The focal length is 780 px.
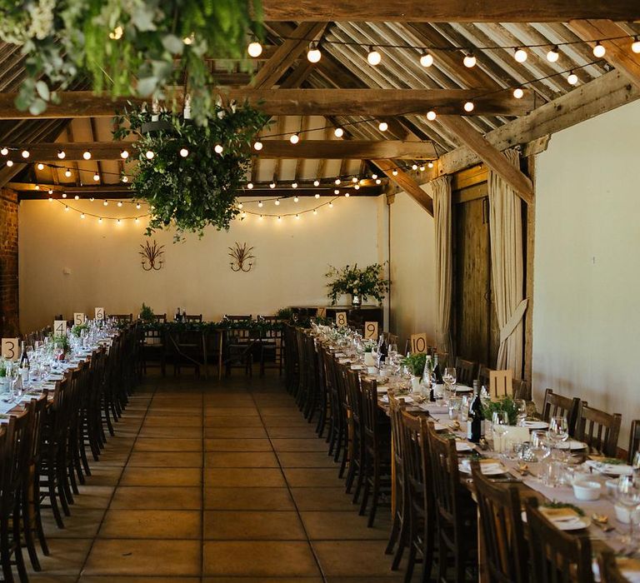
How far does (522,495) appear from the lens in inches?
132

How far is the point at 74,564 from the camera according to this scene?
4.65 meters

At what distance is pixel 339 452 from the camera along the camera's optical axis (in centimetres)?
735

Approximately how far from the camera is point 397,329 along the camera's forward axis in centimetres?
1587

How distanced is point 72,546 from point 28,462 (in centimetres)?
83

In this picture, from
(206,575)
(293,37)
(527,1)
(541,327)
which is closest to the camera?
(206,575)

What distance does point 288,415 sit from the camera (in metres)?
9.48

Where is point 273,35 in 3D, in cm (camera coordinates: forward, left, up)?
(1263, 75, 415)

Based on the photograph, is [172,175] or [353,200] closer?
[172,175]

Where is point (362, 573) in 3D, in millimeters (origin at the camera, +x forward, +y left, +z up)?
(4566, -251, -1650)

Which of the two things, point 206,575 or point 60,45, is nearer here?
point 60,45

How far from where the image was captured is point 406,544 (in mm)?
4664

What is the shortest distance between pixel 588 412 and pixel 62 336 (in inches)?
249

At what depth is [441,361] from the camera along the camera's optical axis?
303 inches

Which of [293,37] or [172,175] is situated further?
[293,37]

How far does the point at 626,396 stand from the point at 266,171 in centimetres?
1118

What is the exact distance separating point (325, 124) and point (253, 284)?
3.72 metres

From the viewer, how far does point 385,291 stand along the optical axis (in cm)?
1641

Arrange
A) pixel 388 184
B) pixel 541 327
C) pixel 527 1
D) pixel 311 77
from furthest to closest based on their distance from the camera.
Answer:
pixel 388 184, pixel 311 77, pixel 541 327, pixel 527 1

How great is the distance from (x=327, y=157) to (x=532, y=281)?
15.2ft

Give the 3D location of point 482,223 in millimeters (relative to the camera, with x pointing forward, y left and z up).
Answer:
(10930, -2281, 951)

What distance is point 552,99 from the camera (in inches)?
328

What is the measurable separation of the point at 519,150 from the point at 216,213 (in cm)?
410
